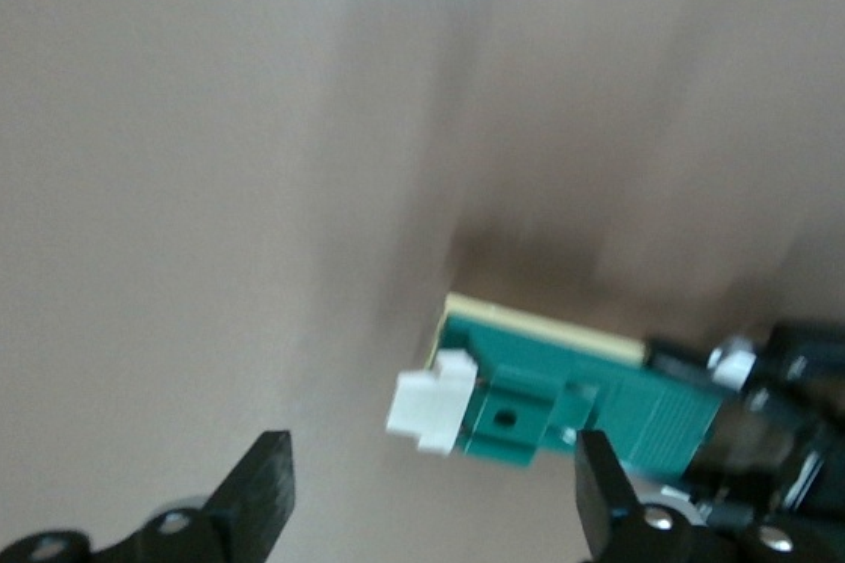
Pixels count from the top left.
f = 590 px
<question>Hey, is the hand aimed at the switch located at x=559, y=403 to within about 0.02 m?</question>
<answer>No</answer>
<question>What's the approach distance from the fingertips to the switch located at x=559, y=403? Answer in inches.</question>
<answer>About 2.7 in, forward only.</answer>
